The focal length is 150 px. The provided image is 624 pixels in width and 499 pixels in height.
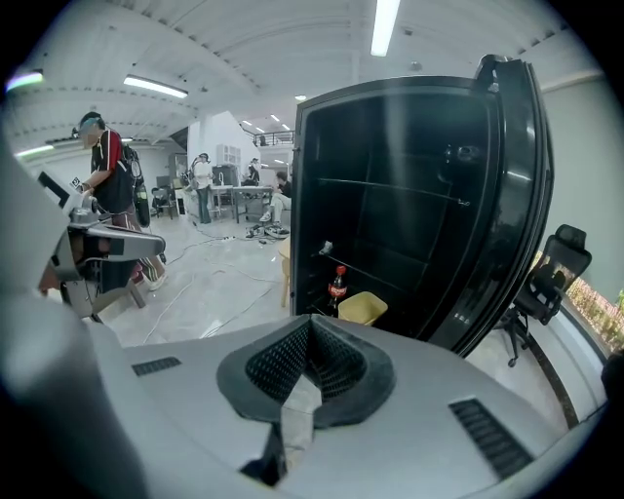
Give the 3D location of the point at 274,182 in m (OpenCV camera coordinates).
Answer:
(-0.849, -1.435, 3.055)

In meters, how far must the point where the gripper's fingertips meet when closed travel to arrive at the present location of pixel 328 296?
0.431

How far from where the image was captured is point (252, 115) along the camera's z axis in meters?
3.538

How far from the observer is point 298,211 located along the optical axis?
0.334m

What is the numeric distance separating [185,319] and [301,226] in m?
1.157

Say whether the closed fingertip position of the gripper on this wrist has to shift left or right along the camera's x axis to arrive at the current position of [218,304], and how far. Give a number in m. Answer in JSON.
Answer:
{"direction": "left", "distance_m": 0.734}

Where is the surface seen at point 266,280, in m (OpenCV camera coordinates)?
(-0.446, 0.316, 1.370)

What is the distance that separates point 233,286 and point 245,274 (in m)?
0.205

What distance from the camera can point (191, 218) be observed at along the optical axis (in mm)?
2980

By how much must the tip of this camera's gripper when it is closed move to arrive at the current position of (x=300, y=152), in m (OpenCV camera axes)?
(-0.019, -0.254, 0.174)

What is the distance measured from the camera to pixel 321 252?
1.422 feet

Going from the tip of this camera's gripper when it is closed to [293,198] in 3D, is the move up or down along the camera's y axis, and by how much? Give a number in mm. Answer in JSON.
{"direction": "up", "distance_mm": 167}

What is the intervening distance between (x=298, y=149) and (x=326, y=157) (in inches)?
2.86

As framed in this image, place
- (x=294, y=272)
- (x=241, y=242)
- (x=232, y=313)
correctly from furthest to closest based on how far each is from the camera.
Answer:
1. (x=241, y=242)
2. (x=232, y=313)
3. (x=294, y=272)

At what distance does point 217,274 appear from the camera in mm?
1356

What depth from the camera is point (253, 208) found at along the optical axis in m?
3.301

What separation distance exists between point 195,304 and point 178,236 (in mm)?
2042

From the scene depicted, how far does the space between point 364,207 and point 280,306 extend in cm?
95.0

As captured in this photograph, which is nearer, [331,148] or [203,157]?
[331,148]

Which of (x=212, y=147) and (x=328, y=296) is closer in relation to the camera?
(x=328, y=296)

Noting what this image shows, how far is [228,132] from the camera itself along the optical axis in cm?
337.1

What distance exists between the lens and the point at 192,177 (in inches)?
95.53

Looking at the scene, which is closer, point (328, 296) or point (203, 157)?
point (328, 296)

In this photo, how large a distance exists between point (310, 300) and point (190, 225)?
360.8 centimetres

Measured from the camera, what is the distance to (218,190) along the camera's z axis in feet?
9.687

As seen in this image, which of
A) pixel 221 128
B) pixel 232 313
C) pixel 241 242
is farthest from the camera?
pixel 221 128

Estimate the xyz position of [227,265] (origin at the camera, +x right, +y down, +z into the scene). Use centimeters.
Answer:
(-96.3, 20.5, 152.7)
